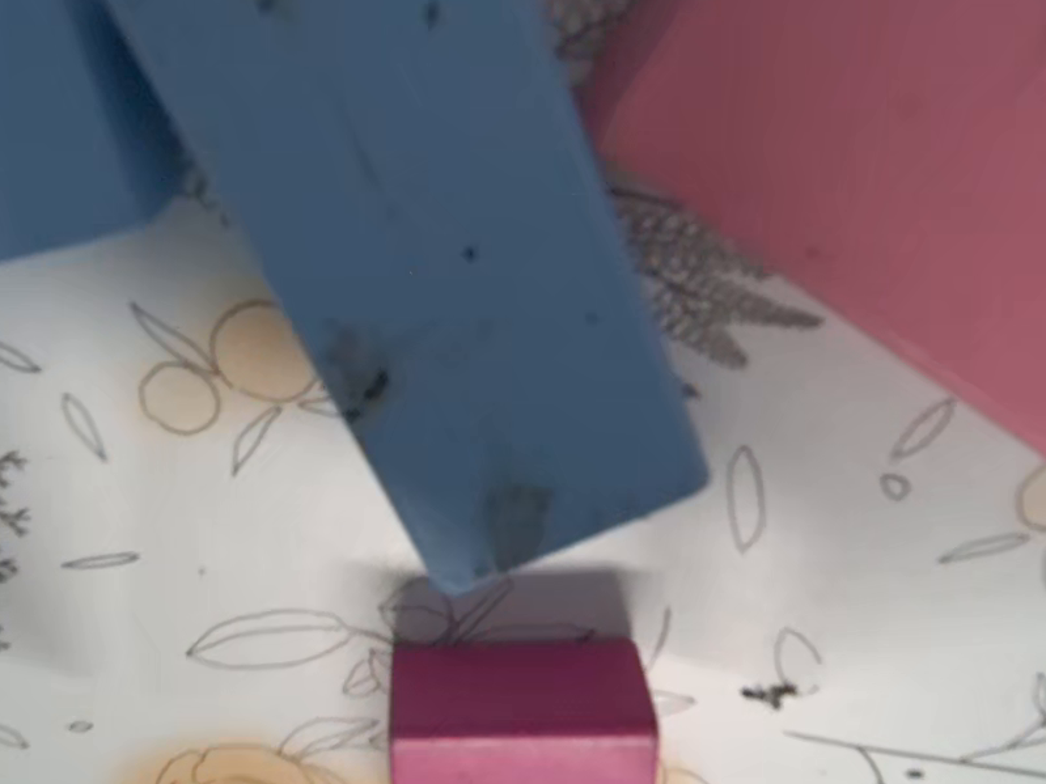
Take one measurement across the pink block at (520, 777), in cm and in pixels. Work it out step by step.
Actual span ≈ 3.0 cm
Opposite edges: (391, 781), (657, 774)
Span in pixels = √((657 − 391)² + (781 − 774)²) = 266 px
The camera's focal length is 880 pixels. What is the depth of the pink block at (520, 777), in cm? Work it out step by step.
Distance from the camera = focal length × actual span ÷ span in pixels = 880 × 3.0 ÷ 266 = 9.9 cm
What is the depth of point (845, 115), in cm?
6.8
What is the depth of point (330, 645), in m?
0.111
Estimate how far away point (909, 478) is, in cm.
9.8
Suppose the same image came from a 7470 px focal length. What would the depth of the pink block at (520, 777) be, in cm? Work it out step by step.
Distance from the camera = focal length × actual span ÷ span in pixels = 7470 × 3.0 ÷ 266 = 84.2 cm
